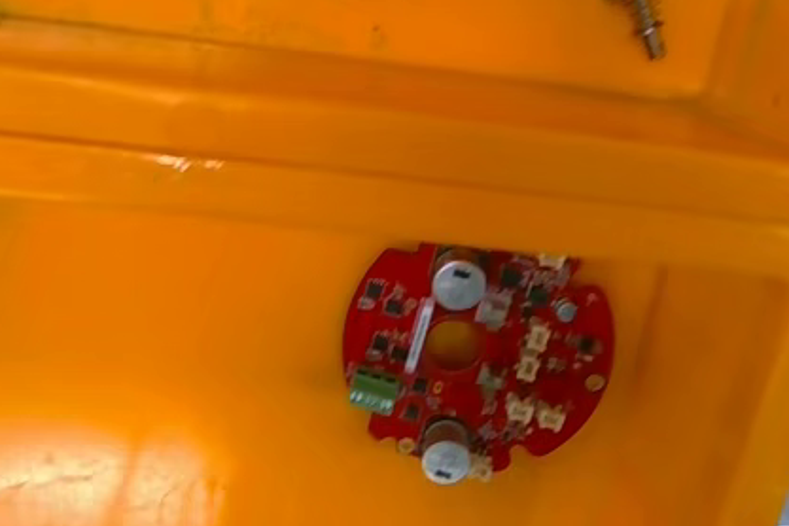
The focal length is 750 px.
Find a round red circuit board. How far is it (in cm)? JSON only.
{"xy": [536, 356], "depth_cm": 25.0}
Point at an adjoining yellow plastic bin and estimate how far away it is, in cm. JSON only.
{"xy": [101, 352], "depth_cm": 25.5}
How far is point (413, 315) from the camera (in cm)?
25.3
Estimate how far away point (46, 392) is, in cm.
25.8
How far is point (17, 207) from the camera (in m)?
0.238
